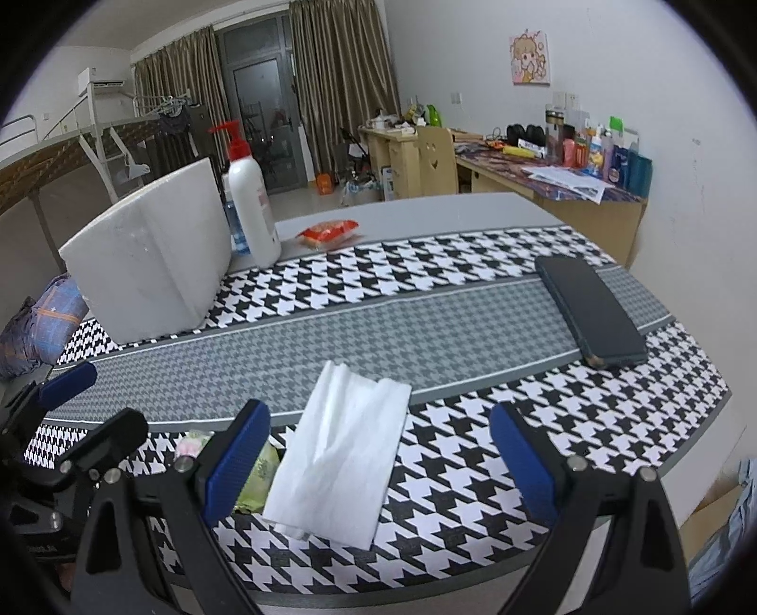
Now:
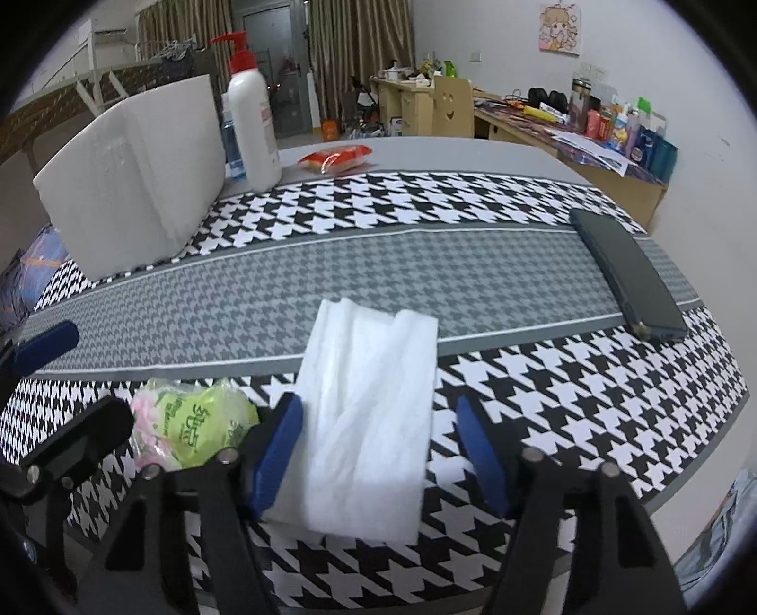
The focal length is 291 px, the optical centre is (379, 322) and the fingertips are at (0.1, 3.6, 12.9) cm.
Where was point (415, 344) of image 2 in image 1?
[390, 402]
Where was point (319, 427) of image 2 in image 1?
[311, 457]
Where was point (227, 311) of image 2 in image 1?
[247, 376]
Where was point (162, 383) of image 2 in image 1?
[200, 433]
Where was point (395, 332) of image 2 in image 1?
[376, 394]
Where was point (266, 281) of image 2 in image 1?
[276, 352]
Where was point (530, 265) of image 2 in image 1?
[493, 320]
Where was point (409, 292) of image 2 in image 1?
[388, 356]
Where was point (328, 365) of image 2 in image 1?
[323, 414]
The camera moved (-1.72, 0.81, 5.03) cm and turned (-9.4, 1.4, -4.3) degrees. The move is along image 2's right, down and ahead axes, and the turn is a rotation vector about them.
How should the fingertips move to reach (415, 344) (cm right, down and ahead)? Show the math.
Same point in image 1: (390, 402)
Lens distortion: small
With the camera's turn undone = (390, 402) rotated by (9.4, -1.4, 4.3) degrees = (379, 353)
Parallax in x = 379 − 415 = -36 px
Pixels from centre = 379 − 379 = 0 px
Depth = (focal length × move right − pixels from centre × move ahead) ÷ parallax = (291 × (-1.72) − 0 × 5.03) ÷ (-36) = (-500.52 − 0) ÷ (-36) = -500.52 ÷ (-36) = 13.9 cm
Right of the camera = (x − centre x) × depth ÷ focal length = (415 − 379) × 13.9 ÷ 291 = 1.7 cm
Down from the camera = (y − centre y) × depth ÷ focal length = (344 − 322) × 13.9 ÷ 291 = 1.1 cm
From the fingertips = (right, down, depth) − fingertips = (1.7, 1.1, 13.9) − (0.1, 3.6, 12.9) = (1.6, -2.5, 1.0) cm
If I closed now, would that point be between the fingertips? no
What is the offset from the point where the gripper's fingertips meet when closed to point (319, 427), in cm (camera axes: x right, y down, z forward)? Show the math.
Same point in image 1: (311, 457)
Lens distortion: too large to triangulate
Depth by eye ≈ 12.1 cm
Right of the camera ≈ -2.7 cm
Down from the camera ≈ 4.6 cm
From the fingertips = (right, down, depth) − fingertips = (-2.7, 4.6, 12.1) − (0.1, 3.6, 12.9) = (-2.8, 1.0, -0.8) cm
If I closed now, would that point be between the fingertips? maybe
